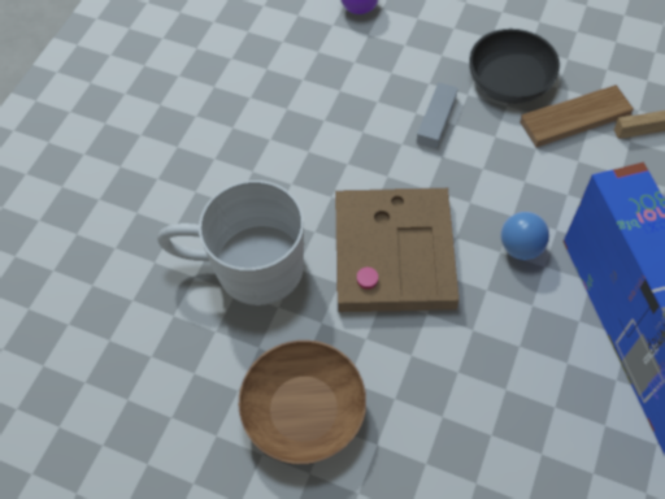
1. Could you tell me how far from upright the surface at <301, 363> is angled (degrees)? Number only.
51
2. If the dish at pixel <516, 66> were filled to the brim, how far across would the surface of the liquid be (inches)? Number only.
3.1
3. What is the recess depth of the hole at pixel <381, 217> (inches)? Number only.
0.3
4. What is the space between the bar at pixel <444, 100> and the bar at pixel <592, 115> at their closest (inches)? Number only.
2.5
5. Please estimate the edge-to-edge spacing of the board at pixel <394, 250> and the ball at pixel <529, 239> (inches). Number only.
1.5
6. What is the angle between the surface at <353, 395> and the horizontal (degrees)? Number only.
45
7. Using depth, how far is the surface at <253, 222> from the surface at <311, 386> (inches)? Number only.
6.0
